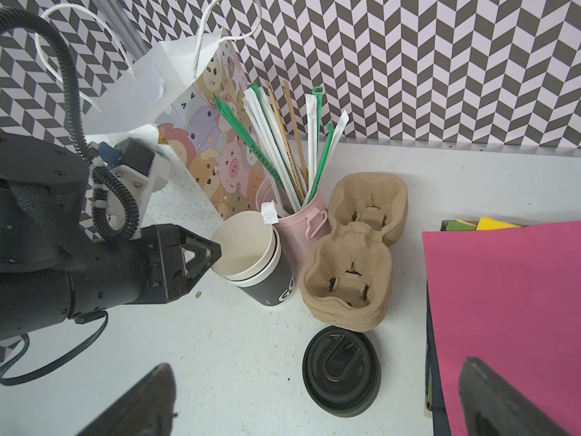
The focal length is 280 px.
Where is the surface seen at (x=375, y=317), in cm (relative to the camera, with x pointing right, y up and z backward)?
(9.3, -10.1, -30.4)

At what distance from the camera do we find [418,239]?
0.412 metres

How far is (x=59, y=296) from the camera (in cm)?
20.3

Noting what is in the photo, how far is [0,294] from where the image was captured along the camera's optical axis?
177 millimetres

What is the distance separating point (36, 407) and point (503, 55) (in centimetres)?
85.2

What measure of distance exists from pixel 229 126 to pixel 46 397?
0.490 meters

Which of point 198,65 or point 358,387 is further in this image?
point 198,65

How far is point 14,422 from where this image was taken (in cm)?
45.4

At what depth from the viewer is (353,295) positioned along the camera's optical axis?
1.161 feet

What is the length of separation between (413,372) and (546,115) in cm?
41.4

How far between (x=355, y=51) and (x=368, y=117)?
4.71 inches

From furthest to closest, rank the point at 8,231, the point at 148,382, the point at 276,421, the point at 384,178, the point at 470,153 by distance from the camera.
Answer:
1. the point at 470,153
2. the point at 384,178
3. the point at 276,421
4. the point at 8,231
5. the point at 148,382

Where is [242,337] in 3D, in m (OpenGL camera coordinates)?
(-0.068, -0.162, -0.411)

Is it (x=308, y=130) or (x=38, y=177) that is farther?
(x=308, y=130)

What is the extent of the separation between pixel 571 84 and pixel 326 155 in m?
0.370

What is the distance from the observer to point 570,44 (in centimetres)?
34.9

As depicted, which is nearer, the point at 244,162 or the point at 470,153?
the point at 244,162

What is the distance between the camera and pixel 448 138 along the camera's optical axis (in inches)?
20.07

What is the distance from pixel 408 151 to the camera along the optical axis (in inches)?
20.09

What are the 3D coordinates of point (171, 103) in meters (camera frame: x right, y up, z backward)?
(-0.117, 0.106, -0.286)

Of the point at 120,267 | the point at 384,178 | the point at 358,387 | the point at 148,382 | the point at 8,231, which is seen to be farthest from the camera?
the point at 384,178

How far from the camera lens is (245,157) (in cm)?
40.8

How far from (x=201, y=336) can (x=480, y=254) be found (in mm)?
391
